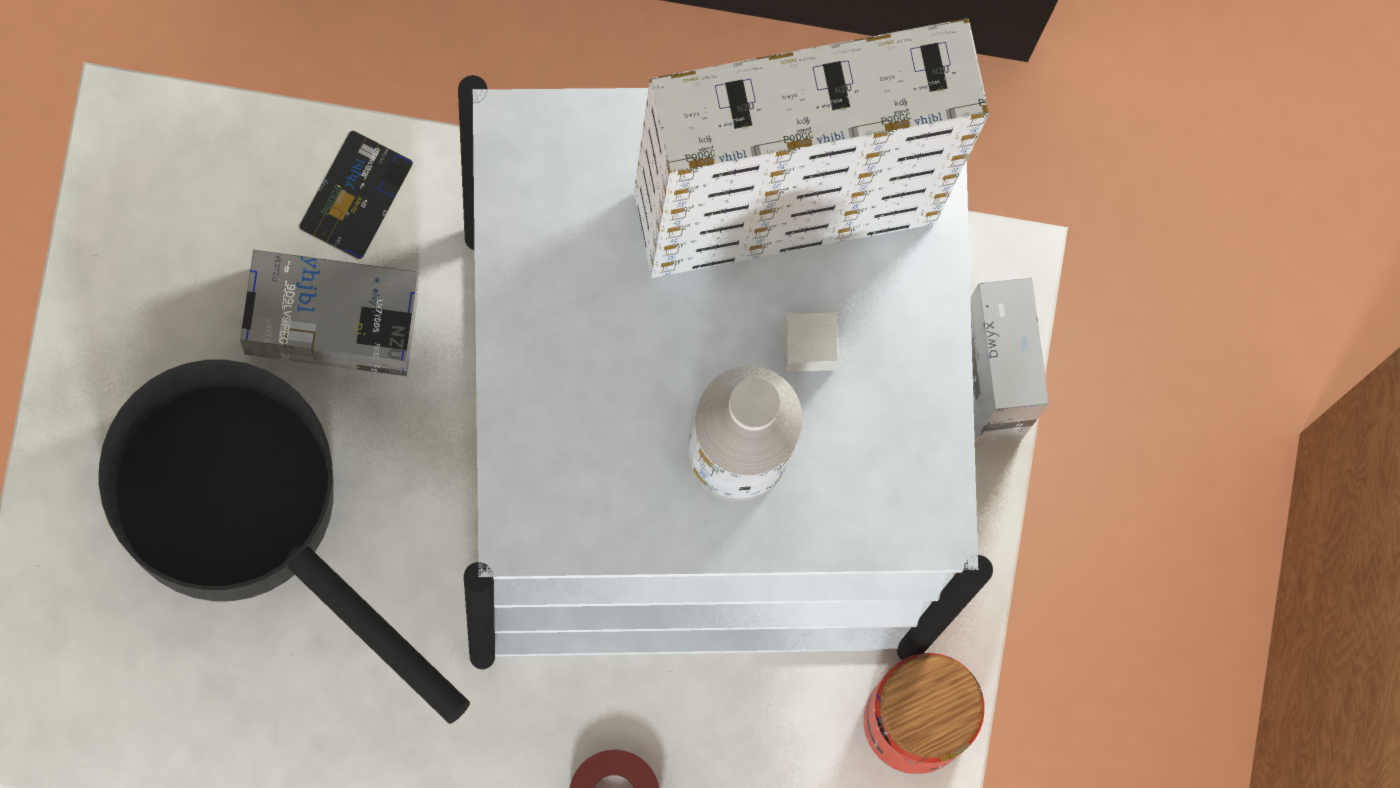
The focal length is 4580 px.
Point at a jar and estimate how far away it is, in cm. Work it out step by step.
Pixel: (923, 713)
Edges: (885, 675), (962, 752)
Size in the image = √((962 - 885)² + (752 - 675)²) = 109 px
True size ≈ 7.9 cm
Distance from the camera = focal length × true size / size in the image = 4580 × 7.9 / 109 = 331.9 cm
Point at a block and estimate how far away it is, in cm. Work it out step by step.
Pixel: (810, 341)
Edges: (810, 312), (811, 370)
Size in the image = √((811 - 810)² + (370 - 312)²) = 58 px
True size ≈ 3.7 cm
Distance from the camera = focal length × true size / size in the image = 4580 × 3.7 / 58 = 292.2 cm
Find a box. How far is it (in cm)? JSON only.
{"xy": [1006, 361], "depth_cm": 328.8}
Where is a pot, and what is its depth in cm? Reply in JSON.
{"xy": [239, 500], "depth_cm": 342.2}
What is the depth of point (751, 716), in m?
3.417
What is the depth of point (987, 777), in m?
4.197
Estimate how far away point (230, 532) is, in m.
3.418
